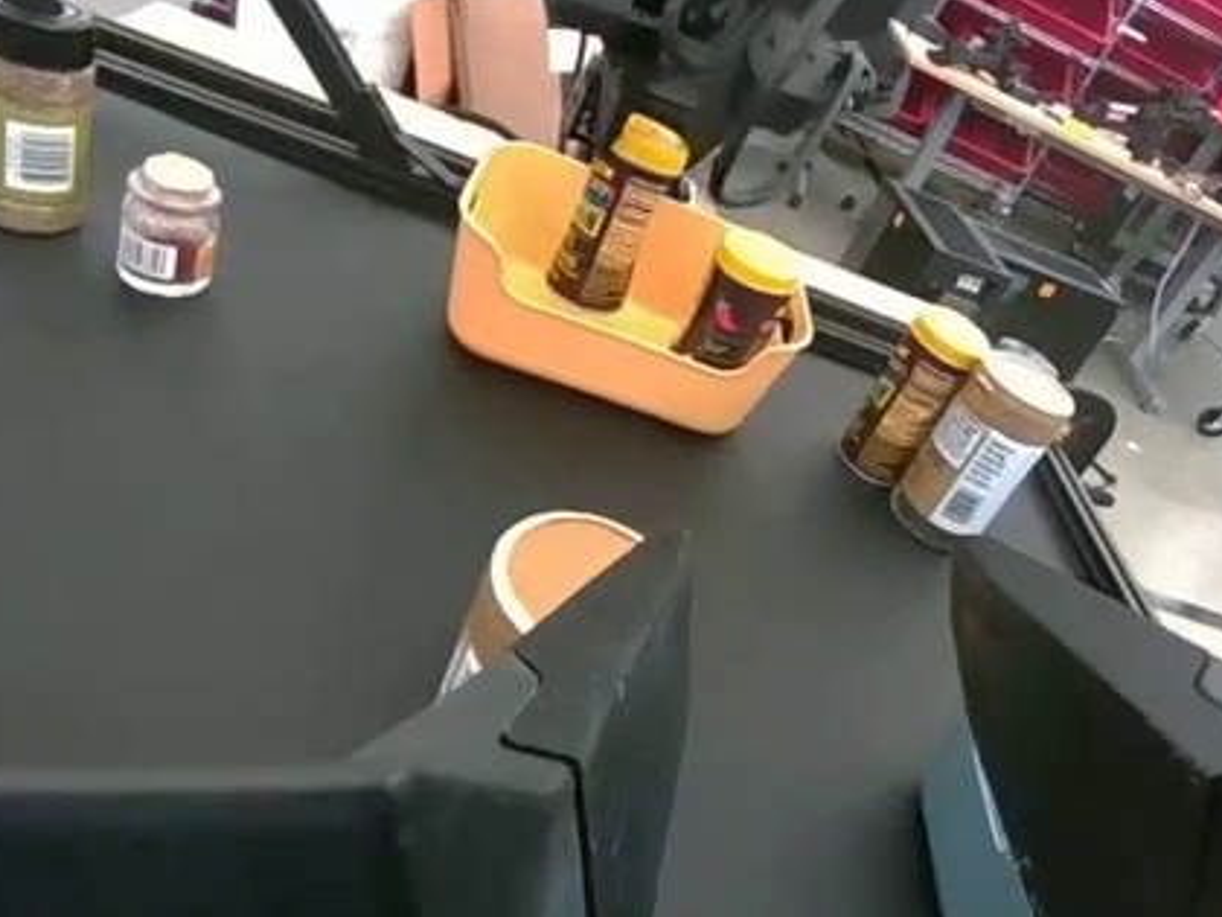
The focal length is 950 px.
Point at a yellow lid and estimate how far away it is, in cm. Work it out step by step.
Location: (650, 144)
Edge pixels: (623, 132), (685, 163)
Span in the image = sqrt((685 - 623)^2 + (163 - 132)^2) = 69 px
Actual span: about 3.7 cm
Distance = focal length * actual span / span in the image = 950 * 3.7 / 69 = 50.9 cm
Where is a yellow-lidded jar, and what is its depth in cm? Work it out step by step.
Location: (755, 283)
Edge pixels: (716, 365), (770, 236)
Span in the image = sqrt((770 - 716)^2 + (365 - 236)^2) = 140 px
Actual span: about 8.1 cm
Distance = focal length * actual span / span in the image = 950 * 8.1 / 140 = 55.0 cm
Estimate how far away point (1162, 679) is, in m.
0.07
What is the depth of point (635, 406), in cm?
53.1
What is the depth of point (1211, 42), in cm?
417.8
